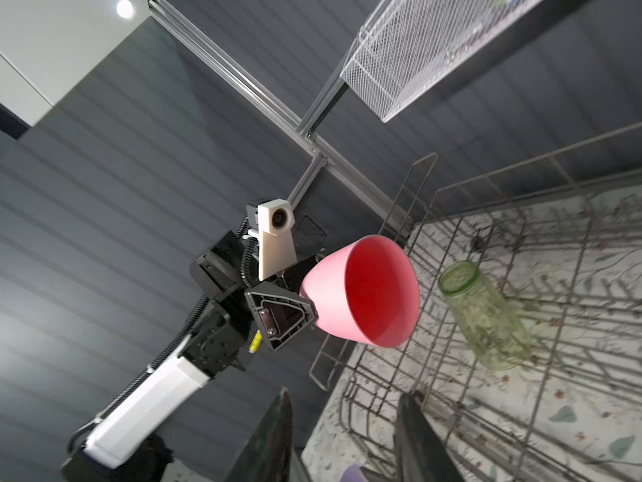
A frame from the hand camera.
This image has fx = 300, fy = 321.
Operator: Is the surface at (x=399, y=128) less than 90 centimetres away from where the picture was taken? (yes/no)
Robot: yes
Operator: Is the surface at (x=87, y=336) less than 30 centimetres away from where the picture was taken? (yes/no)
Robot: no
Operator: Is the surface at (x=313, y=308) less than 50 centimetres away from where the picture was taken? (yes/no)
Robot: yes
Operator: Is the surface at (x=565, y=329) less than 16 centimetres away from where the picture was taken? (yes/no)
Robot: no
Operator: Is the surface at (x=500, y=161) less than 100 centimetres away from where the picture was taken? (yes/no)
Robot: yes
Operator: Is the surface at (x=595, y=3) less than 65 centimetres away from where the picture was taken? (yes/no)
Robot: yes
